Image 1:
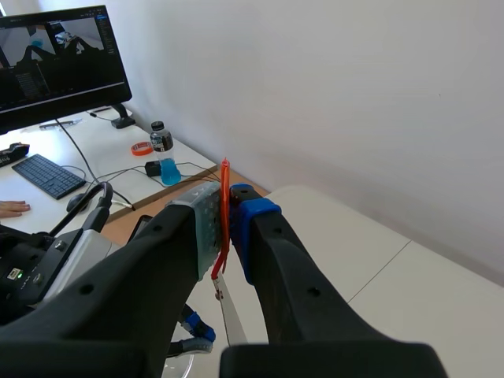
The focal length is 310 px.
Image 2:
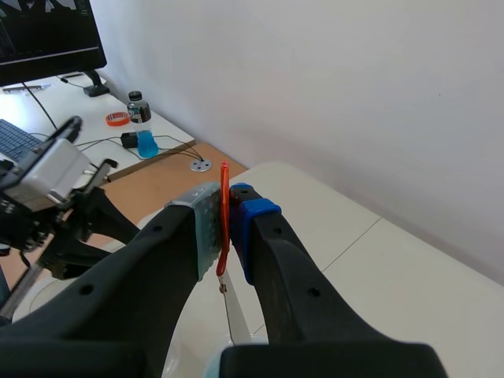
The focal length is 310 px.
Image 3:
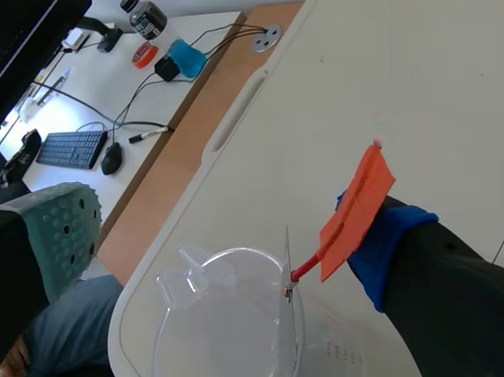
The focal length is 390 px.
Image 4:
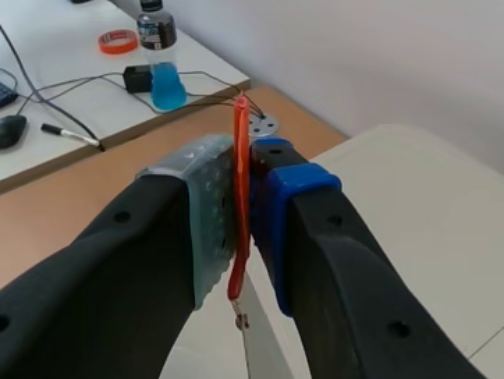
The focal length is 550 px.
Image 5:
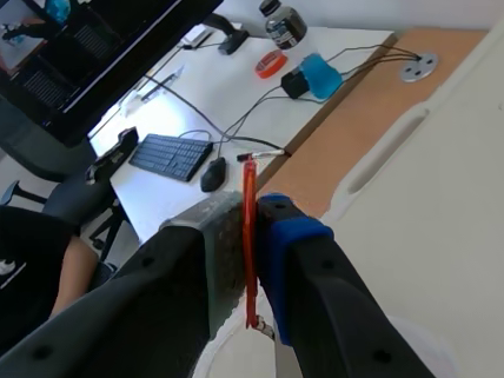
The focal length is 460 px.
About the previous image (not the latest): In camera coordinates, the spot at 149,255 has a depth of 9.0 cm.
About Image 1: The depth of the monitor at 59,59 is 115.2 cm.
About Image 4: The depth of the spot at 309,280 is 8.9 cm.
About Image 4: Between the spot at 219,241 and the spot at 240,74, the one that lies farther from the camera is the spot at 240,74.
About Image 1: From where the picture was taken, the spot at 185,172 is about 115.9 cm away.
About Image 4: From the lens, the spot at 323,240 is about 8.5 cm away.
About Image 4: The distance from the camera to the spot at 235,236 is 12.6 cm.
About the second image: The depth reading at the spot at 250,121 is 94.1 cm.
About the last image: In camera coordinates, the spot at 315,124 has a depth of 93.1 cm.
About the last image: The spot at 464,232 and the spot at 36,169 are 282.5 cm apart.
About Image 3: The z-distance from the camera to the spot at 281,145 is 35.3 cm.
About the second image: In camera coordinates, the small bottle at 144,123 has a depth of 101.7 cm.
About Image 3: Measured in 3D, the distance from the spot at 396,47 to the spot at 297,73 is 9.8 cm.
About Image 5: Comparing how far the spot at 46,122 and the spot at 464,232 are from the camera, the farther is the spot at 46,122.
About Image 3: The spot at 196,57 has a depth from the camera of 91.8 cm.
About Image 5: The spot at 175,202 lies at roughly 107.6 cm from the camera.
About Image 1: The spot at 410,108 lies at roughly 58.3 cm from the camera.
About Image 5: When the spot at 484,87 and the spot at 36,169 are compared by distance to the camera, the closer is the spot at 484,87.
